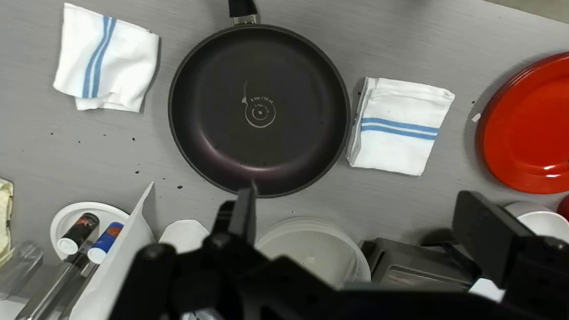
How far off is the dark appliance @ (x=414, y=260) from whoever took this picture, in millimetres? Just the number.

688

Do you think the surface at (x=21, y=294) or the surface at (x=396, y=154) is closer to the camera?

surface at (x=396, y=154)

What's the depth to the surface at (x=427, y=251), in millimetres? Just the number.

724

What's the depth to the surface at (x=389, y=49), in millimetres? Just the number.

602

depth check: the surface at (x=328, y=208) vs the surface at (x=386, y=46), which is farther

surface at (x=328, y=208)

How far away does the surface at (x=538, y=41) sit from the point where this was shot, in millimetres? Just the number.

583

